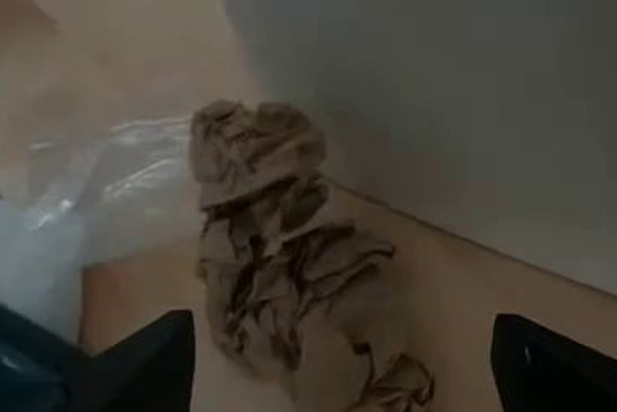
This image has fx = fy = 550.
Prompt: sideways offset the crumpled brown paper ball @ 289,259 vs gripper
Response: 11 millimeters to the left, roughly.

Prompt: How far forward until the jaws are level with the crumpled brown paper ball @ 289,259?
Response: The crumpled brown paper ball @ 289,259: 41 millimeters.

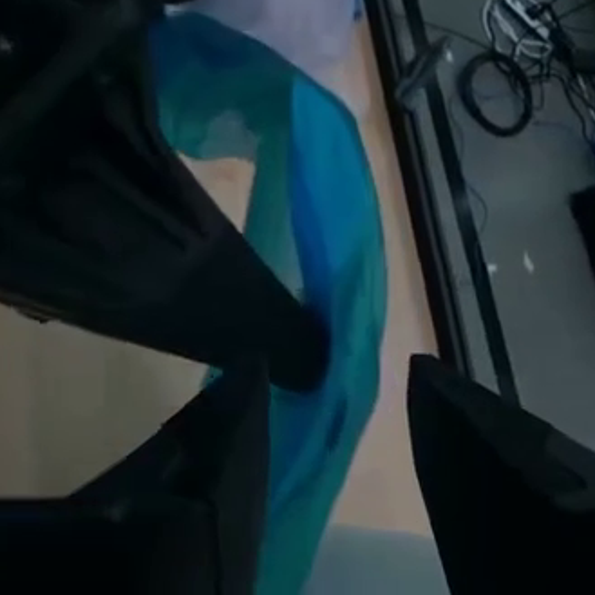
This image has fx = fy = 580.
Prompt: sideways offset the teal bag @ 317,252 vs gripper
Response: 4 millimeters to the left, roughly.

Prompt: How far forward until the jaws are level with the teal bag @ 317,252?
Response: The teal bag @ 317,252: 34 millimeters.

